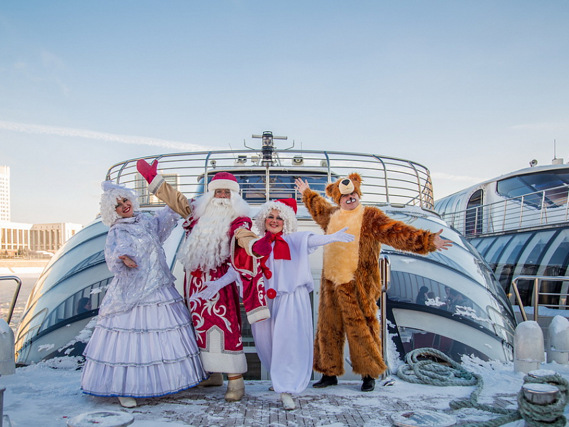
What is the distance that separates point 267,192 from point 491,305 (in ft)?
9.48

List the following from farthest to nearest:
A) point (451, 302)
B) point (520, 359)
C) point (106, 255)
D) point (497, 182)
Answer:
point (497, 182), point (451, 302), point (520, 359), point (106, 255)

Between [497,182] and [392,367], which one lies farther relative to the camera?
[497,182]

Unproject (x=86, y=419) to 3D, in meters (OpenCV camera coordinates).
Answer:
(-1.05, 1.09, 2.38)

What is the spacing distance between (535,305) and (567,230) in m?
6.66

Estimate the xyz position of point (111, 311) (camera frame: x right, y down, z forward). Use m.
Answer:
(-1.27, 0.72, 3.31)

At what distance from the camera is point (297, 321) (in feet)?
11.5

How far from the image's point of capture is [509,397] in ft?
11.8

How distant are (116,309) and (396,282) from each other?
3070 mm

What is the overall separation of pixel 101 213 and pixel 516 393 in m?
3.63

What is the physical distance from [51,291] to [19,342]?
64 centimetres

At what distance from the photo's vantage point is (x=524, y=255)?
36.9 feet

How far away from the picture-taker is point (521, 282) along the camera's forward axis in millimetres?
11144

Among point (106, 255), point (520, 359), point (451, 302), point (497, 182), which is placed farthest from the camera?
point (497, 182)

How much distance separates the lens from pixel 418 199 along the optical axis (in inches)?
255

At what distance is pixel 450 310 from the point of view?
497 cm

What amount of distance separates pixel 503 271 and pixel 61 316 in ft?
34.5

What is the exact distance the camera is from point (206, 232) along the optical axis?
138 inches

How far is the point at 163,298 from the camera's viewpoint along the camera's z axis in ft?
11.2

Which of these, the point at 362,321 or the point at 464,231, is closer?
the point at 362,321

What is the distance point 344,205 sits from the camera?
3.94 m

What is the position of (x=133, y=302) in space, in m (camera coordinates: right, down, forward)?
(-1.11, 0.65, 3.31)

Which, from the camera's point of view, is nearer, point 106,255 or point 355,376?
point 106,255
